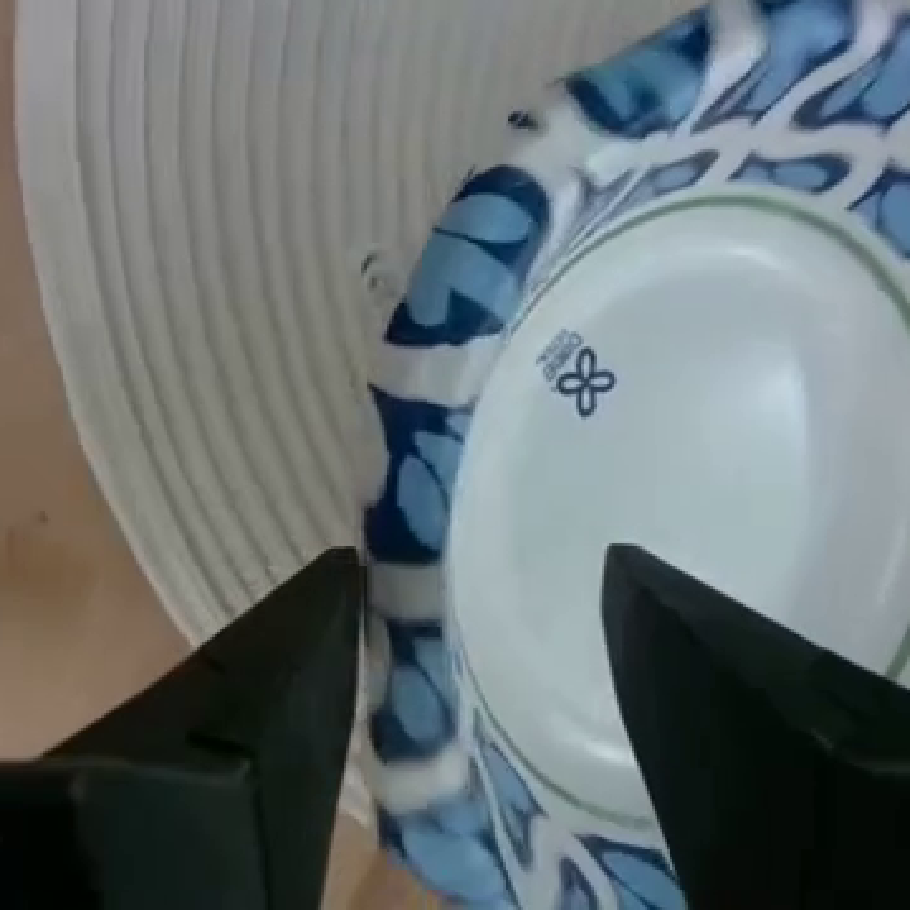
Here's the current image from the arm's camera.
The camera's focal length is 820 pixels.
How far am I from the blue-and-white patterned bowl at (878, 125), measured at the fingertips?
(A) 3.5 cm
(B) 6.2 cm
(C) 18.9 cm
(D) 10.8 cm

(D)

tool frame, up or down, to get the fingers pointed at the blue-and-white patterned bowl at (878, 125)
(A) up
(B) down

(A)

